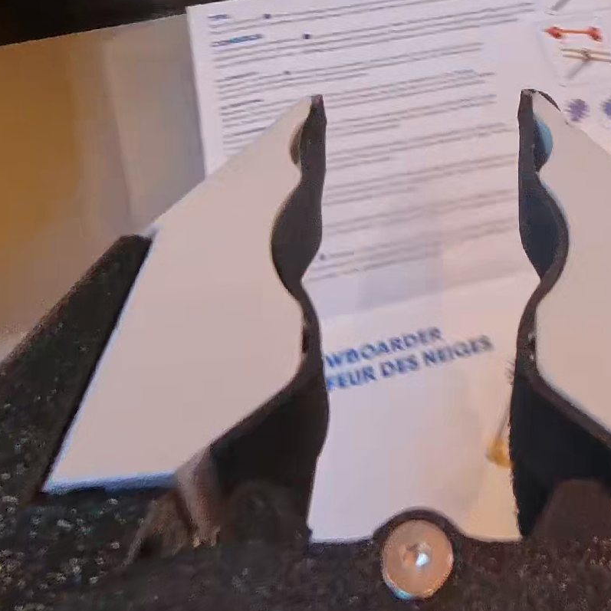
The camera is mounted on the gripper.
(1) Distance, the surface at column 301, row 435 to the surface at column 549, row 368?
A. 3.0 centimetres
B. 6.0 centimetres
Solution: A
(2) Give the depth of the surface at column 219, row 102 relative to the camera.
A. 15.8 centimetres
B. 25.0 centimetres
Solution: B
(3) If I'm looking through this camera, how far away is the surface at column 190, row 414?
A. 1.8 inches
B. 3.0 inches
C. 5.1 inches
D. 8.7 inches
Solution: B
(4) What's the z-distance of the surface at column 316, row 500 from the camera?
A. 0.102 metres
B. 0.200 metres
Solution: B
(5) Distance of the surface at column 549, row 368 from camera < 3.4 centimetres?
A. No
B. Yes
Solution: A
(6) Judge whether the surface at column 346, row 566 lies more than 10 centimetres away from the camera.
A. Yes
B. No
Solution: B
